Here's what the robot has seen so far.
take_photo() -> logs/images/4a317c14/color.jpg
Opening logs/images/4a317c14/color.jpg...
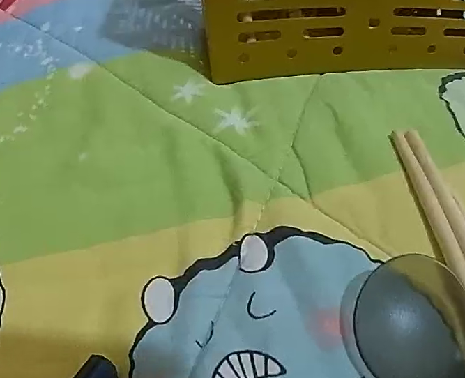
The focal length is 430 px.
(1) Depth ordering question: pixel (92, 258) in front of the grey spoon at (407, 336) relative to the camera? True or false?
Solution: false
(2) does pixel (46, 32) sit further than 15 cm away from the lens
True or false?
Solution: true
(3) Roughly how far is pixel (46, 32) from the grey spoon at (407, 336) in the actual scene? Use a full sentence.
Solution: The straight-line distance between pixel (46, 32) and the grey spoon at (407, 336) is 27.0 cm.
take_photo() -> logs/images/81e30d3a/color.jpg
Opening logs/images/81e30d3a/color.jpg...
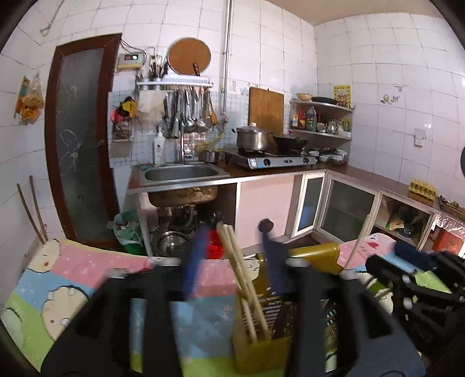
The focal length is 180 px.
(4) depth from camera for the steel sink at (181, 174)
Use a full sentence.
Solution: From where the picture was taken, the steel sink at (181, 174) is about 110.8 cm away.
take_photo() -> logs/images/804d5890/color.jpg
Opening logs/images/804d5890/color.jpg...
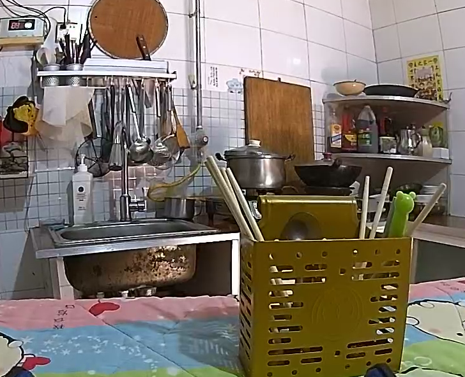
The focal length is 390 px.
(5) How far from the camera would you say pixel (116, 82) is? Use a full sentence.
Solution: From where the picture was taken, pixel (116, 82) is about 156.5 cm away.
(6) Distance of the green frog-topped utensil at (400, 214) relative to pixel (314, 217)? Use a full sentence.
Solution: A string stretched from pixel (314, 217) to the green frog-topped utensil at (400, 214) would measure 9.1 cm.
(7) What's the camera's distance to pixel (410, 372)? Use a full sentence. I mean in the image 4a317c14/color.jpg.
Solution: Along the camera's viewing axis, pixel (410, 372) is 10.0 cm out.
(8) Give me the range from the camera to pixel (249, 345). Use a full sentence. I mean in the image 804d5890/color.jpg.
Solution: The distance from the camera to pixel (249, 345) is 31.9 cm.
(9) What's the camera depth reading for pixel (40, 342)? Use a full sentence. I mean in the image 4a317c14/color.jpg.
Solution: Pixel (40, 342) is at a depth of 11.7 cm.
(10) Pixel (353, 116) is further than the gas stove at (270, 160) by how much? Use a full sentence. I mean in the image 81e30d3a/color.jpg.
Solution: Relative to the camera, pixel (353, 116) is deeper than the gas stove at (270, 160) by 36.3 cm.
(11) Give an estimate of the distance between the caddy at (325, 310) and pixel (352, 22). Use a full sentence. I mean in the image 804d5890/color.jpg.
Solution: The 3D distance between the caddy at (325, 310) and pixel (352, 22) comes to 249.1 cm.
